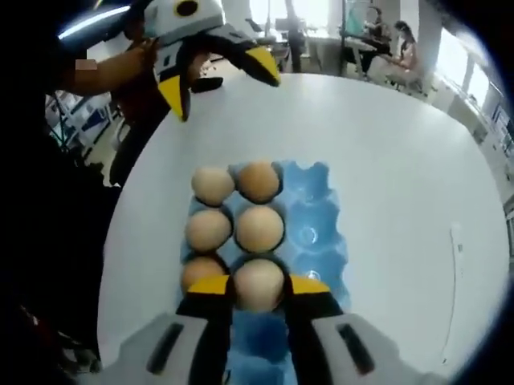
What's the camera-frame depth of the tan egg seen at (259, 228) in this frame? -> About 0.12 meters from the camera.
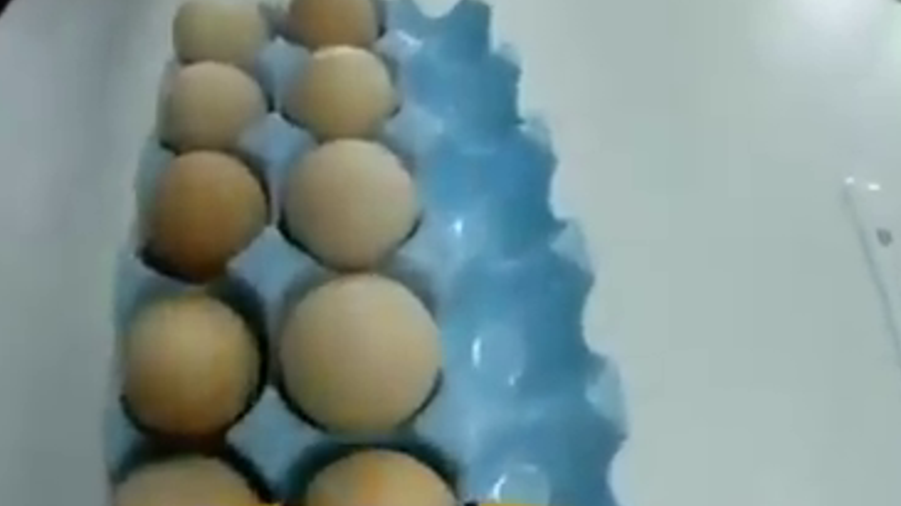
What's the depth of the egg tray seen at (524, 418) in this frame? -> About 0.14 meters from the camera.
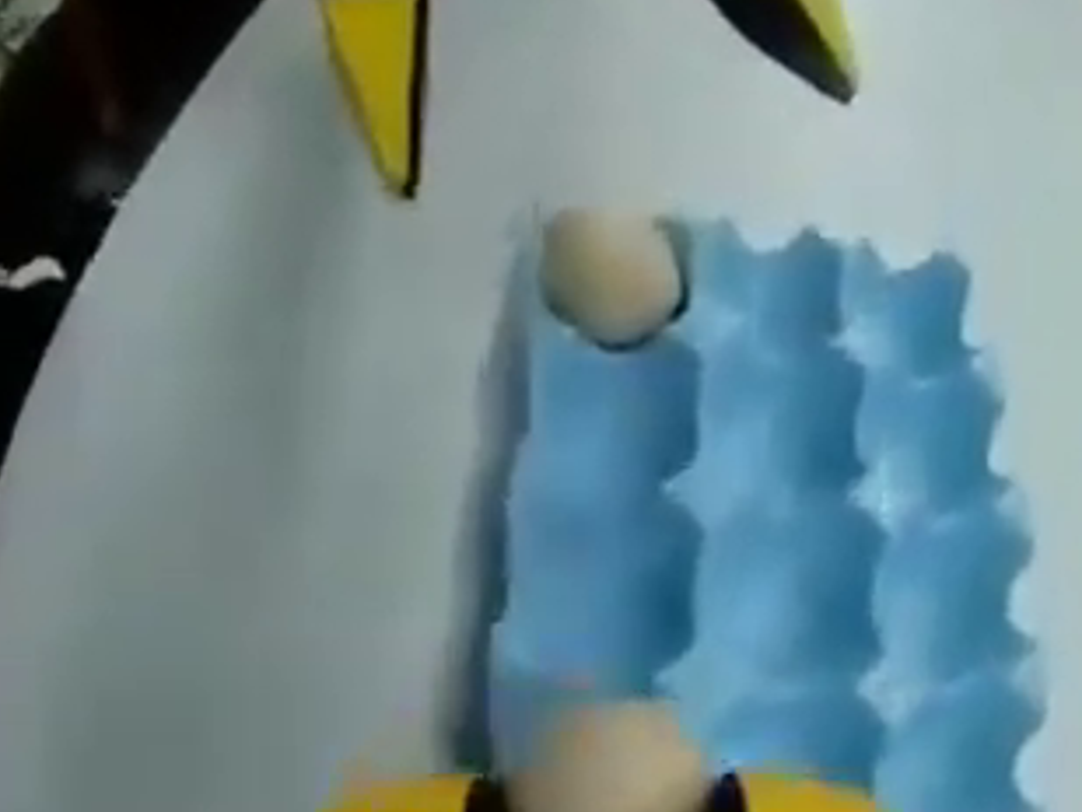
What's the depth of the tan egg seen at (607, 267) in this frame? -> About 0.20 meters from the camera.
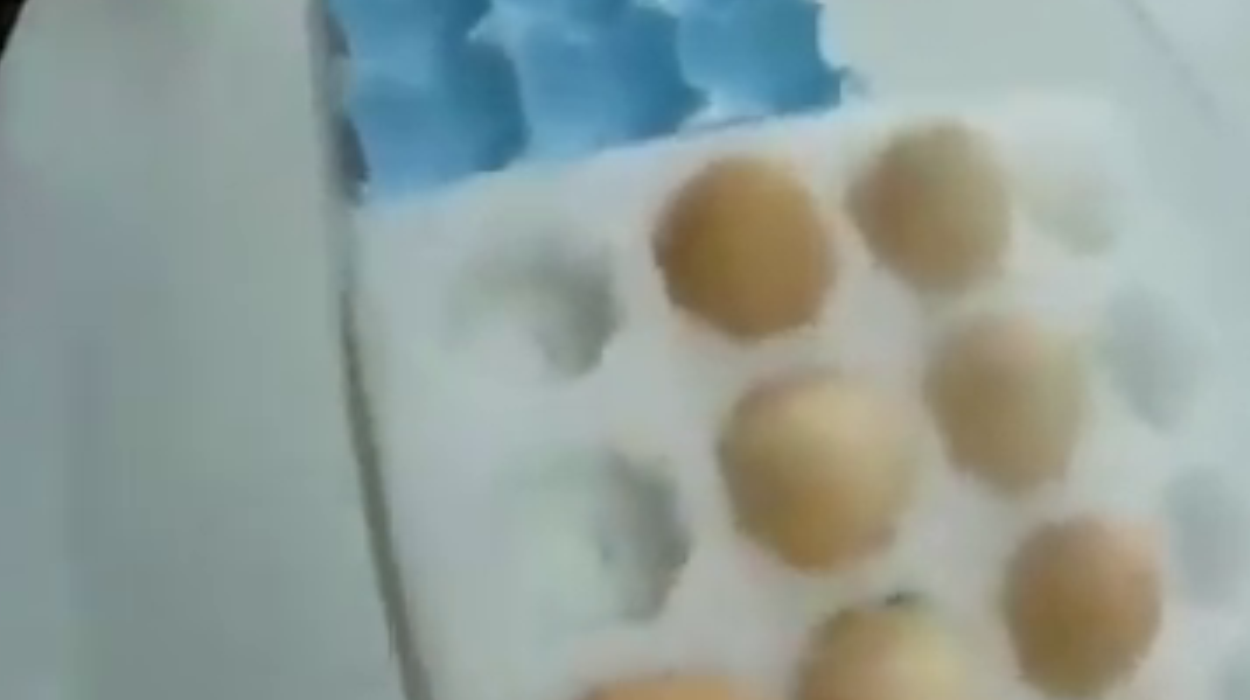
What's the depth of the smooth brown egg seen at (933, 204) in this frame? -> About 0.16 meters from the camera.
